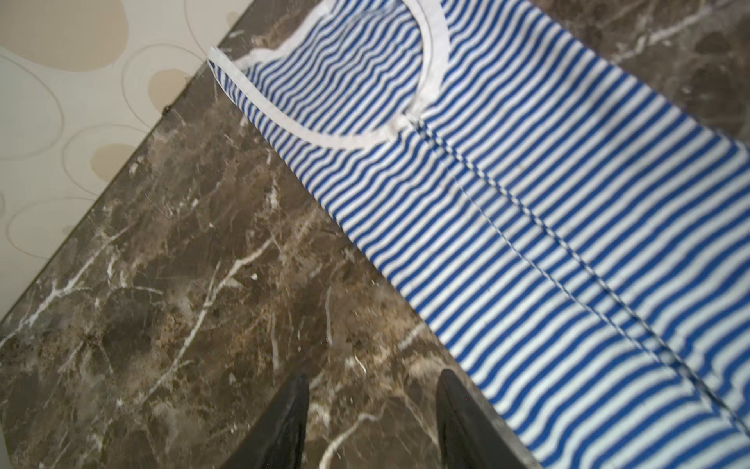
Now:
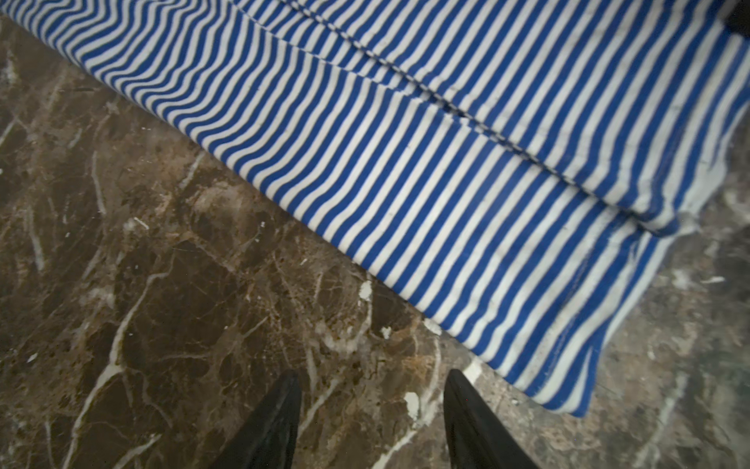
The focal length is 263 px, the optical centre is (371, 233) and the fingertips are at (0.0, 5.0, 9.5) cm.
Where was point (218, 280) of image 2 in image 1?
[421, 445]
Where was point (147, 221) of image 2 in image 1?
[366, 365]
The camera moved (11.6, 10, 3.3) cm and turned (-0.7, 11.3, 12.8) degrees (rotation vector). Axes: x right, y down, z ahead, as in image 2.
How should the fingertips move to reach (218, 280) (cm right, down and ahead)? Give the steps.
Match in image 1: (421, 445)
Lens distortion: small
With the camera's turn undone = (421, 445) rotated by (0.7, -11.3, -12.8) degrees = (412, 423)
Disparity in x = 412 − 218 = 194 px
Pixels from centre = 412 − 371 = 41 px
Depth = (focal length × move right − pixels from centre × move ahead) / disparity = (263 × 11.6 − 41 × 3.3) / 194 = (3050.8 − 135.3) / 194 = 2915.5 / 194 = 15.0 cm
Right of the camera ≈ -8.7 cm
Down from the camera ≈ 2.5 cm
From the fingertips = (right, down, depth) − fingertips = (-8.7, 2.5, 15.0) − (0.0, 5.0, 9.5) = (-8.7, -2.5, 5.5) cm
Between the fingers? no
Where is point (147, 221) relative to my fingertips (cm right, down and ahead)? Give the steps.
Match in image 1: (366, 365)
Lens distortion: small
With the camera's turn undone = (366, 365) rotated by (0.7, -11.3, -12.8) degrees = (343, 366)
Disparity in x = 343 − 147 = 196 px
Pixels from centre = 343 − 371 = -28 px
Depth = (focal length × move right − pixels from centre × move ahead) / disparity = (263 × 11.6 − (-28) × 3.3) / 196 = (3050.8 − (-92.4)) / 196 = 3143.2 / 196 = 16.0 cm
Right of the camera = (x − centre x) × depth / focal length = (147 − 371) × 16.0 / 263 = -13.6 cm
Down from the camera = (y − centre y) × depth / focal length = (221 − 233) × 16.0 / 263 = -0.7 cm
From the fingertips = (right, down, depth) − fingertips = (-13.6, -0.7, 16.0) − (0.0, 5.0, 9.5) = (-13.6, -5.7, 6.5) cm
Between the fingers? no
